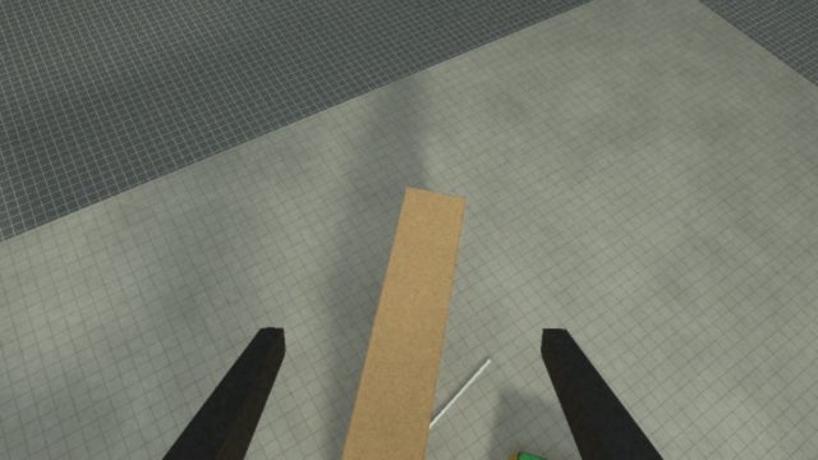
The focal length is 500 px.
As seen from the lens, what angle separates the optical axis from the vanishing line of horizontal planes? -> ~60°.
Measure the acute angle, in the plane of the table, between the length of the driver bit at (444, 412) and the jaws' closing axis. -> ~46°.
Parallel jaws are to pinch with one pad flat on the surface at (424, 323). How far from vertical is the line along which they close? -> ~0°.
